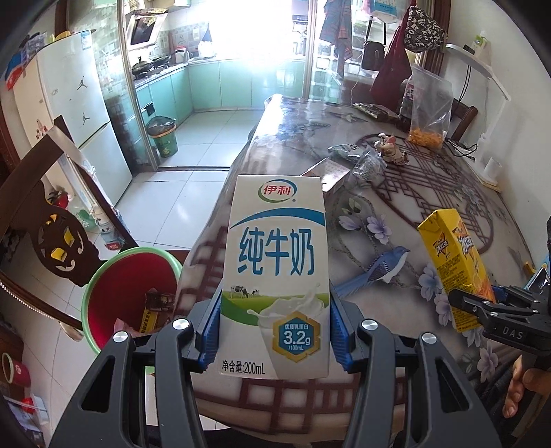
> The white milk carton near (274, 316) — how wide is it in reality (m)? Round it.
0.05 m
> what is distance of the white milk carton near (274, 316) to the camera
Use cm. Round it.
9 cm
